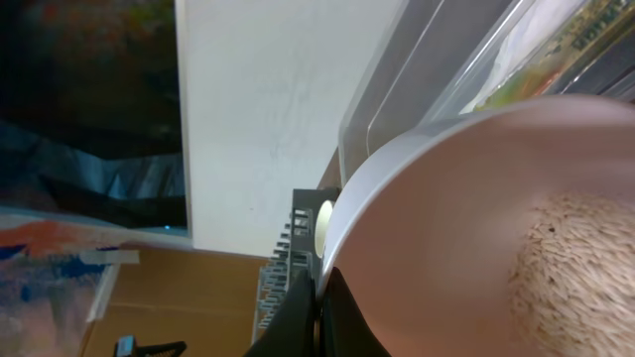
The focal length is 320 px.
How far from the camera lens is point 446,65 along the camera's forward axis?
323 mm

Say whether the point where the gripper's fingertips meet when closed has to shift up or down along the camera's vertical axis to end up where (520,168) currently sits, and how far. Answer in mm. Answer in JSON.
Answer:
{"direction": "up", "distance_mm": 38}

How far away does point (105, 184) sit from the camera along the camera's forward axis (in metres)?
1.092

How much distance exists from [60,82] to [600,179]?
1054 mm

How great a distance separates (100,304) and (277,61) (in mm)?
1009

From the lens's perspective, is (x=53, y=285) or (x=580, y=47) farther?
(x=53, y=285)

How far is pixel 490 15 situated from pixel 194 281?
118.2cm

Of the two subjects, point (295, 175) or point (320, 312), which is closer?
point (320, 312)

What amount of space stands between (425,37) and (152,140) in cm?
84.9

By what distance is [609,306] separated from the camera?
0.388 feet

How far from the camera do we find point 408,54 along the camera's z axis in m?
0.308

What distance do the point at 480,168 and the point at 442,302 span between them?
0.064 m

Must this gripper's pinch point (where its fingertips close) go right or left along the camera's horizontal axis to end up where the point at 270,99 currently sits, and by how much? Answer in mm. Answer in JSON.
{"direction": "left", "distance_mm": 92}

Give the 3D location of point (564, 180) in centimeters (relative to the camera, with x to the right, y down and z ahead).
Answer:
(9.5, 0.1, 12.2)

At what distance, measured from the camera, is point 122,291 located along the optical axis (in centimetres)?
109.2

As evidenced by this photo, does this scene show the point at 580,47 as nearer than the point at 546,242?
No

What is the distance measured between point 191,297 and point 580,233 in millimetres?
1207

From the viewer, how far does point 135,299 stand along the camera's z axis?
42.73 inches

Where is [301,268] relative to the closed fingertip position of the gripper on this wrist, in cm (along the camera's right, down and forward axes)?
(-2.5, 13.3, 49.9)

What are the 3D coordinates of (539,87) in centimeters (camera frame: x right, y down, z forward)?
(15.3, -6.1, 21.7)

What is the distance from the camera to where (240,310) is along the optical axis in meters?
1.135

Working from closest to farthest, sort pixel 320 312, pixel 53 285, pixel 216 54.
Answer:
pixel 320 312 < pixel 216 54 < pixel 53 285

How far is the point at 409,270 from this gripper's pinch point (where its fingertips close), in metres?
0.058

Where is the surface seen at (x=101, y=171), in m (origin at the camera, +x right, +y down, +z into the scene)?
(-0.695, -0.020, 1.043)

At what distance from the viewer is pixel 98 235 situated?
1176 mm

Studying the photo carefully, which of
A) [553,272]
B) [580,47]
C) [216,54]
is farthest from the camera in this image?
[216,54]

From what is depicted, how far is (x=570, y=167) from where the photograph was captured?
11.6 centimetres
